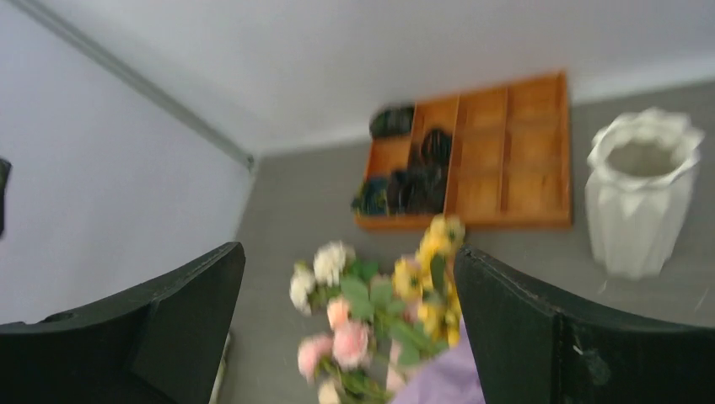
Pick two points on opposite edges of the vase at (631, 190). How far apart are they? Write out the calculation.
Real size ~ 9.4 cm
Edges: (587, 181), (689, 202)
Size in pixels = sqrt((689 - 587)**2 + (202 - 181)**2) = 104 px
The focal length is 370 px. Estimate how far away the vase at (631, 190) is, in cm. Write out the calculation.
Depth = focal length * real size / size in pixels = 370 * 9.4 / 104 = 33.4 cm
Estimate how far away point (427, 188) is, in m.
0.593
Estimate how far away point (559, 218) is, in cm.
49.4
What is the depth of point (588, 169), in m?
0.534
